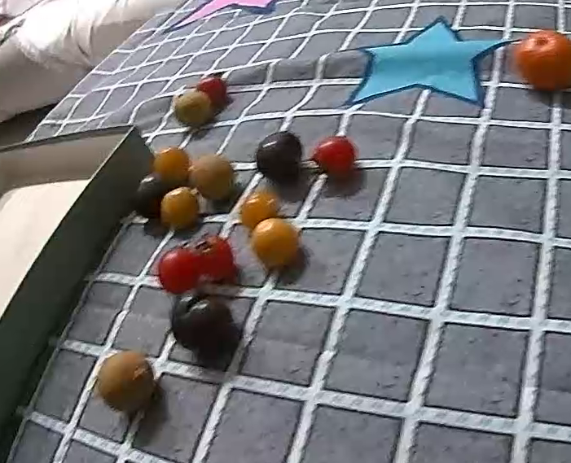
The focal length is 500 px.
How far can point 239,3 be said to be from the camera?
1.723 feet

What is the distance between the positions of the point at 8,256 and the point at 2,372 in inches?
5.04

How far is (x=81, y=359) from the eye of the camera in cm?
24.1

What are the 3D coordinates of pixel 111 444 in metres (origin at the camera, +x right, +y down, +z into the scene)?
(-0.082, 0.089, 0.200)

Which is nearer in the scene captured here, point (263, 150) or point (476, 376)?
point (476, 376)

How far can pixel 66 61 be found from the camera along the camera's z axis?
59.85 inches

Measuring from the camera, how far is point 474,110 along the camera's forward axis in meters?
0.265

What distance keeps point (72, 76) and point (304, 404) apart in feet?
5.633

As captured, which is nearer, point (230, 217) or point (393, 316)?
point (393, 316)

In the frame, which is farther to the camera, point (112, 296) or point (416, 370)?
point (112, 296)

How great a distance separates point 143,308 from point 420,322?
0.454 feet

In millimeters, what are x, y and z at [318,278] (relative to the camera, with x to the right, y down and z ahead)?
(14, 21, 219)

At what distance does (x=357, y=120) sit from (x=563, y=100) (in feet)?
0.392

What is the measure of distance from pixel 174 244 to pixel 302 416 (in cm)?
13.0

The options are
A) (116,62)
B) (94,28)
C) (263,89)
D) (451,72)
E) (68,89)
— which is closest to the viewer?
(451,72)

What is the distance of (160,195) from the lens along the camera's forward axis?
0.282m

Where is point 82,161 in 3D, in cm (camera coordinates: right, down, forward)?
(-15.6, -5.8, 36.0)

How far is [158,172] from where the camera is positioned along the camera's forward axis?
29.3cm

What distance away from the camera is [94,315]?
0.258 metres

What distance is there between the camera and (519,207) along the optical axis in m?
0.208

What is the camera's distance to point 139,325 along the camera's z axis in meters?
0.240

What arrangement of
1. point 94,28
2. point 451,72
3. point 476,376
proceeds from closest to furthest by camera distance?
1. point 476,376
2. point 451,72
3. point 94,28

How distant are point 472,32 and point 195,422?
313 mm
